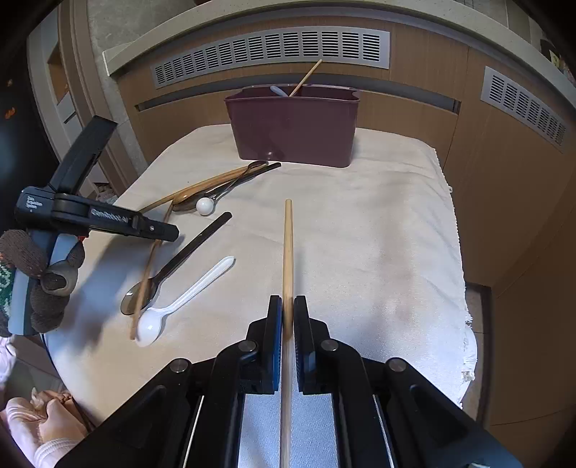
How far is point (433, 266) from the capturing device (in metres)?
0.177

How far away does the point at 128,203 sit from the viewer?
308mm

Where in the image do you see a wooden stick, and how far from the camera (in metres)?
[306, 77], 0.266 metres

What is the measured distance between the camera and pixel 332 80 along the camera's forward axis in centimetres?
33.8

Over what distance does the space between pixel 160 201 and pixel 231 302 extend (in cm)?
20.8

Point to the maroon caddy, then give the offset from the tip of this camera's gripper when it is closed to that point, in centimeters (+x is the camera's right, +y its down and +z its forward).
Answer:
(293,133), offset (0.8, -18.9, 14.9)

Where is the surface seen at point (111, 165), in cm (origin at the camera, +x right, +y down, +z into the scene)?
(-61.5, -27.9, 55.7)

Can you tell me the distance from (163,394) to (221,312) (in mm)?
131

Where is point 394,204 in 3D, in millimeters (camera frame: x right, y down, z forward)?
(125, -47, 233)

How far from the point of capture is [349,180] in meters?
0.279

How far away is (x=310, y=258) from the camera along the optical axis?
0.208 m

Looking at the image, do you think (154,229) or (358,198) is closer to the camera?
(154,229)

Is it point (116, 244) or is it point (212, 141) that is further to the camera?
point (212, 141)

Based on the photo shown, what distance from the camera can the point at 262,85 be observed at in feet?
0.978

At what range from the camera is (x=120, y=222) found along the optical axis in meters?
0.140

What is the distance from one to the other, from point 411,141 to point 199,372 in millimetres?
447

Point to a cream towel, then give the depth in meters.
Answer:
[378, 234], 0.215 meters

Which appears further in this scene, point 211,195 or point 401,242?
point 211,195

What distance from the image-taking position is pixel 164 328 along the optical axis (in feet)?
0.558

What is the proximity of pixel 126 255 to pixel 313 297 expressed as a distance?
23.8 cm
